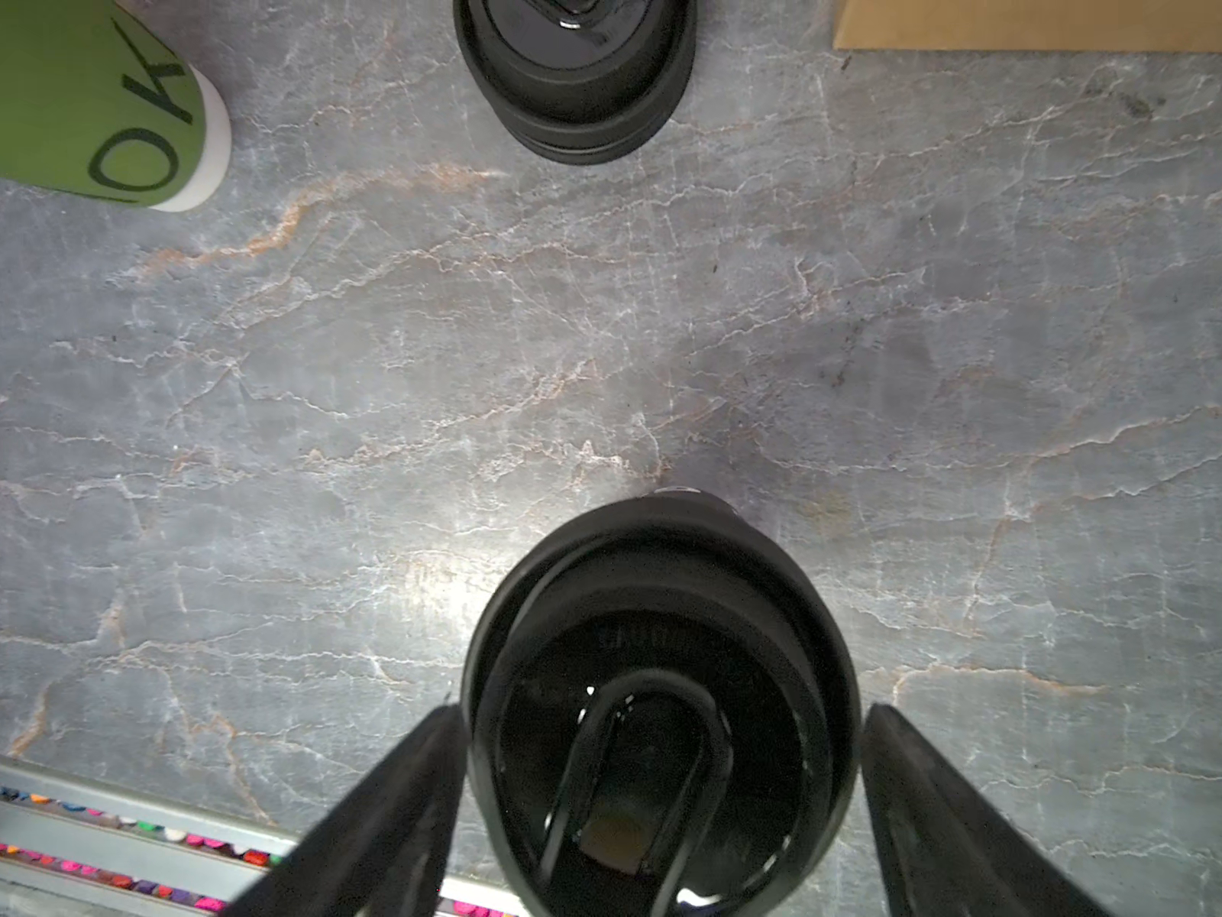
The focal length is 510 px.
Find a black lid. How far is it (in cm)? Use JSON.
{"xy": [580, 68], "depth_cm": 17.5}
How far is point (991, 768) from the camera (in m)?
0.217
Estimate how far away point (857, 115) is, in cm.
20.2
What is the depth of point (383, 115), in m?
0.219
